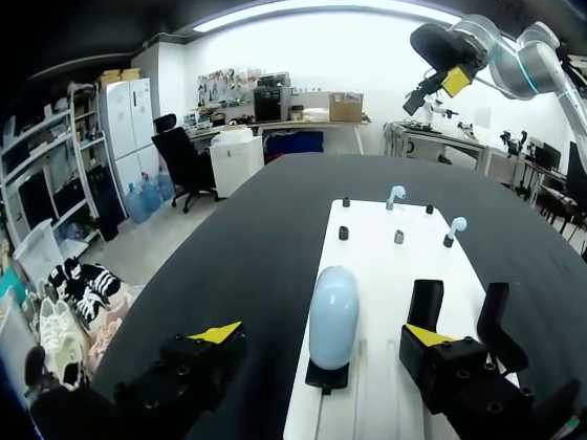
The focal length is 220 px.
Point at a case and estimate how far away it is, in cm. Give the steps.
Location: (333, 316)
Endpoints: (308, 318), (357, 318)
Size in the image = 357 - 308 = 49 px
Real size ≈ 2.3 cm
Distance from the camera = focal length · real size / size in the image = 220 · 2.3 / 49 = 10.3 cm
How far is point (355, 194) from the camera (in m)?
0.362
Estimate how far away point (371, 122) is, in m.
2.600
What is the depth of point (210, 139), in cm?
270.8
